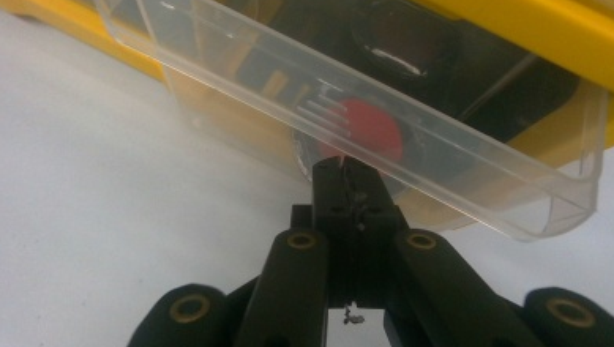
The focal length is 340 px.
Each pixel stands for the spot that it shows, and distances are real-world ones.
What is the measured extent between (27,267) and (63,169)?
44mm

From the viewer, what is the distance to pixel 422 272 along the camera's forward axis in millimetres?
62

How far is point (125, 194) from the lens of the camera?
6.25 inches

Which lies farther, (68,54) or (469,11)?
(68,54)

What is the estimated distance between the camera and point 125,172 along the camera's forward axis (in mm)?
162

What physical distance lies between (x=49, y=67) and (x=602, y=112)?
227 mm

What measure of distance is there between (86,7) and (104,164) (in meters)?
0.076

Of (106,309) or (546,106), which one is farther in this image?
(106,309)

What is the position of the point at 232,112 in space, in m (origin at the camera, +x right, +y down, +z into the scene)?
(-0.035, -0.029, 0.160)

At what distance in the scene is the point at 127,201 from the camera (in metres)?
0.158

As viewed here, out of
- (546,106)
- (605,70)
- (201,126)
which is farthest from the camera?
(201,126)

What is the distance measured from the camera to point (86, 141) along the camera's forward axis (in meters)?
0.164

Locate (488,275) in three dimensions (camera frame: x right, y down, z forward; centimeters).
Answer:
(9.3, 5.2, 17.5)

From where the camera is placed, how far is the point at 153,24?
0.090 meters

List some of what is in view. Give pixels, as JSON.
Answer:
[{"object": "drawer", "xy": [352, 128]}]

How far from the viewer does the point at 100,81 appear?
176mm

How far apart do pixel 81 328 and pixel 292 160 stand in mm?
113

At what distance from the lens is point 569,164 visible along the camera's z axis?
0.088 meters
